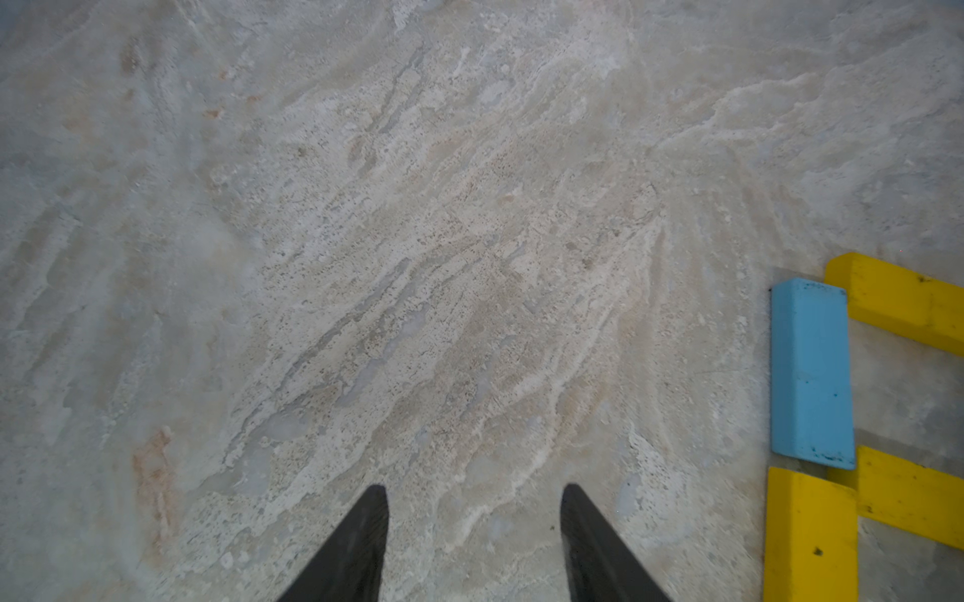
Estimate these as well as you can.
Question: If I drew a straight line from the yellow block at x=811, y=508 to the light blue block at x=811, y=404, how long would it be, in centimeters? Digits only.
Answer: 4.5

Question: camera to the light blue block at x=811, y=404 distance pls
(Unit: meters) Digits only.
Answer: 0.167

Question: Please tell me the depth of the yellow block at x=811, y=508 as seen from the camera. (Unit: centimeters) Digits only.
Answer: 15.6

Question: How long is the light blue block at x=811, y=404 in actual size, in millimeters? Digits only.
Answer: 86

